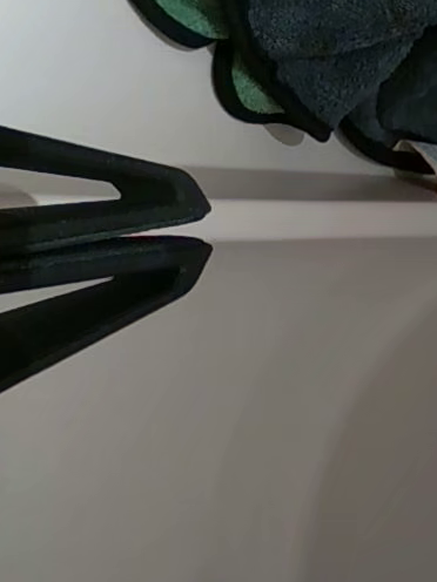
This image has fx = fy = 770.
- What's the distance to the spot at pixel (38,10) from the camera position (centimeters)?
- 27.9 cm
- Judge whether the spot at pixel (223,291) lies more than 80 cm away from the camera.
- No
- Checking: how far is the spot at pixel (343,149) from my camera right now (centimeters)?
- 39.6 cm
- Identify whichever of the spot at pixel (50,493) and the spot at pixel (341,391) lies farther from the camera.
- The spot at pixel (341,391)
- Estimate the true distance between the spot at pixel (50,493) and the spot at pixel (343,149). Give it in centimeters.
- 22.3 cm
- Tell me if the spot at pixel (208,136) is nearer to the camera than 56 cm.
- Yes
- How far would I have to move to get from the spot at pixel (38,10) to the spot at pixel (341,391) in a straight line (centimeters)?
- 31.9 cm
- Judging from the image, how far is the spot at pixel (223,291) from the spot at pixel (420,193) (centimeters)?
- 11.1 cm
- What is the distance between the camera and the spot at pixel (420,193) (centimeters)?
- 38.7 cm
